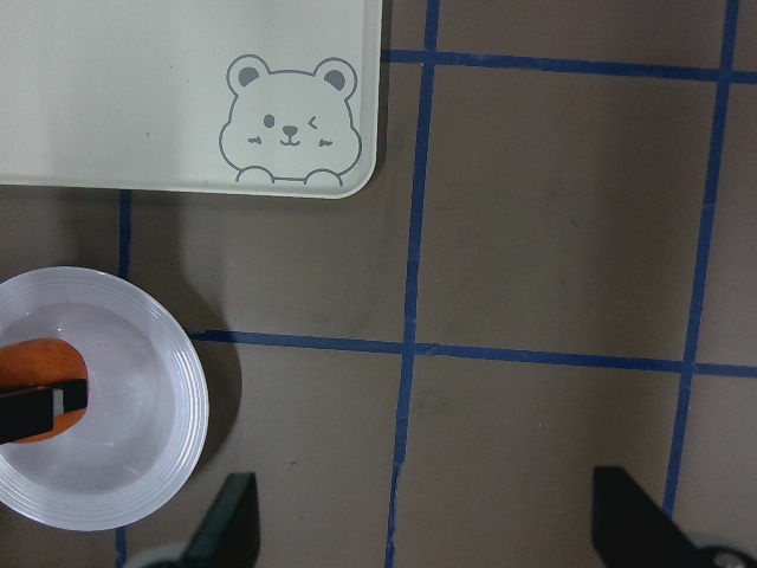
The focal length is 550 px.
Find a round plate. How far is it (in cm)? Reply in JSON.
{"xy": [114, 468], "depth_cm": 47.0}
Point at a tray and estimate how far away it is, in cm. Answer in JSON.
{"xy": [172, 95], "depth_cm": 44.4}
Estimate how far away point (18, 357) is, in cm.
36.9
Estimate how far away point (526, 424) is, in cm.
47.4
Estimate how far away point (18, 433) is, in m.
0.332
